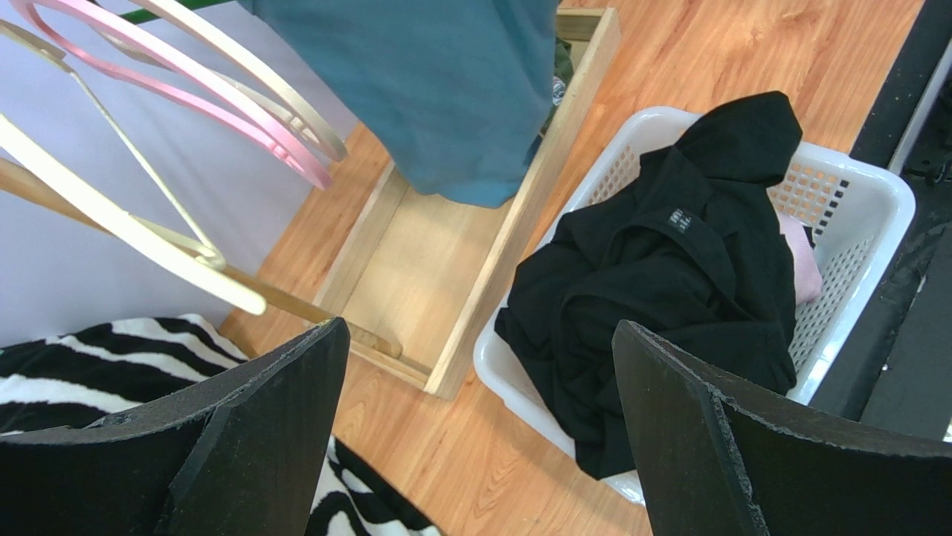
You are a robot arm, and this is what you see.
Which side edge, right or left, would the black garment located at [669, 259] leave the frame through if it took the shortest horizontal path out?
Right.
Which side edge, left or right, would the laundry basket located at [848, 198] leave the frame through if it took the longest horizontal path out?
Left.
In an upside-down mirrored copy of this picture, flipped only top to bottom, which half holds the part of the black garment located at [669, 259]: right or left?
Right.
